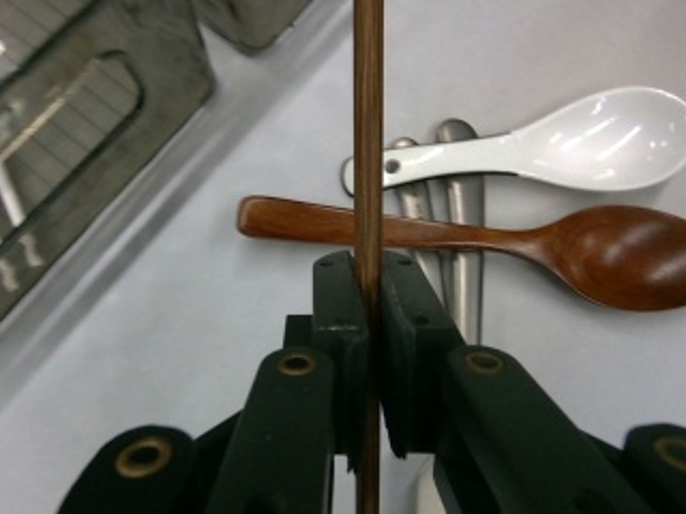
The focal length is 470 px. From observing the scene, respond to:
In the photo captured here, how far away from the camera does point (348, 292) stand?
91mm

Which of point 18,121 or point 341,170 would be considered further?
point 341,170

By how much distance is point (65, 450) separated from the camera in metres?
0.17

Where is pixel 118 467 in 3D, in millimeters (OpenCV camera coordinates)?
(-26, 25, 53)

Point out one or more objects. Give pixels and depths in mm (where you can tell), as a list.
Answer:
- white ceramic spoon (564, 138): 190 mm
- chopstick (367, 129)
- wooden spoon (556, 247): 176 mm

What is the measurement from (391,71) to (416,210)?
0.216 feet

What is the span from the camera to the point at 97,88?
0.14m

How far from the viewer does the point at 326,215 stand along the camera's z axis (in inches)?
6.83

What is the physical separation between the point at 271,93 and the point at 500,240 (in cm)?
11.4

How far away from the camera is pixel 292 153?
7.71 inches

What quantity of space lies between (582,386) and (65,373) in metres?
0.20

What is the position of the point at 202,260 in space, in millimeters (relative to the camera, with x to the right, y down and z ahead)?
(-56, 1, 184)

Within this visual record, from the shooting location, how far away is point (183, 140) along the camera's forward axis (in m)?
0.19

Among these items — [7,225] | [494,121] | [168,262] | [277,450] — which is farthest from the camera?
[494,121]

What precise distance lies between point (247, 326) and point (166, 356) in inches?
1.30

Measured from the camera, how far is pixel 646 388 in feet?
0.60

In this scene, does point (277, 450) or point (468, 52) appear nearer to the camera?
point (277, 450)

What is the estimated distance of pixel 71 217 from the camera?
16.7cm
